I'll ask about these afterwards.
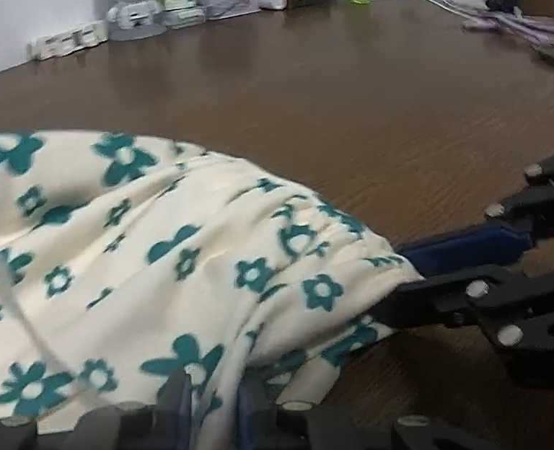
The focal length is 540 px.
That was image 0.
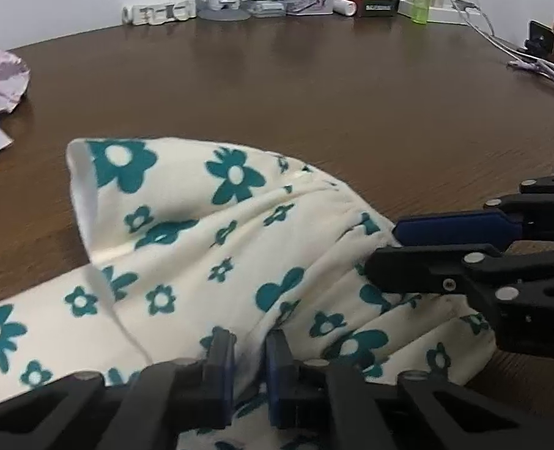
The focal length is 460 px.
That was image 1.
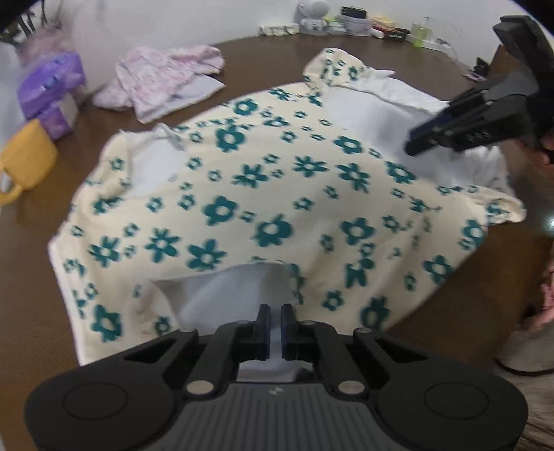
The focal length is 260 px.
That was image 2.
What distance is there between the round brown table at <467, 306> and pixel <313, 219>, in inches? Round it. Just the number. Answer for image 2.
6

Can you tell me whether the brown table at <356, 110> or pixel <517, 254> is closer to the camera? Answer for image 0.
pixel <517, 254>

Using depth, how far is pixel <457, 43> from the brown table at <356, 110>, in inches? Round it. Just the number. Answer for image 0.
12

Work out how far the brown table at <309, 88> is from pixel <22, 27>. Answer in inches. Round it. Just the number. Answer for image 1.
17

